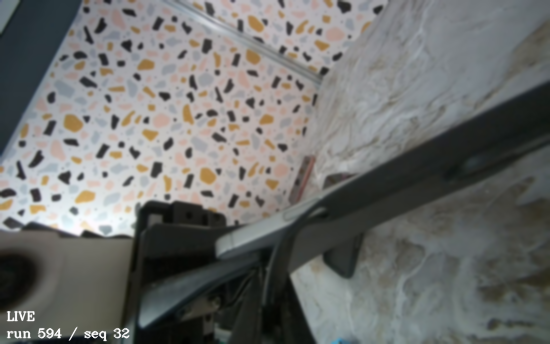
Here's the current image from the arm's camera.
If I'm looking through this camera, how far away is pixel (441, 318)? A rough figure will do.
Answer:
16 centimeters
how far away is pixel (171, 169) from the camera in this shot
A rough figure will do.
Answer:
74 centimeters
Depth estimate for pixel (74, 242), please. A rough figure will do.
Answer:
11 centimeters
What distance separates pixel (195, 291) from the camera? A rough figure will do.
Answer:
10 centimeters
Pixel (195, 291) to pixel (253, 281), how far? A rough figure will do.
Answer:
4 centimeters
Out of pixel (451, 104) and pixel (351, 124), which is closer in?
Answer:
pixel (451, 104)
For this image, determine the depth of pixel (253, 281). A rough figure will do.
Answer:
8 centimeters
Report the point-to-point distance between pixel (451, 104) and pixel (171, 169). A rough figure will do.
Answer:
79 centimeters
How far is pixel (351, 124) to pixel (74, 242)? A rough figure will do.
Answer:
45 centimeters
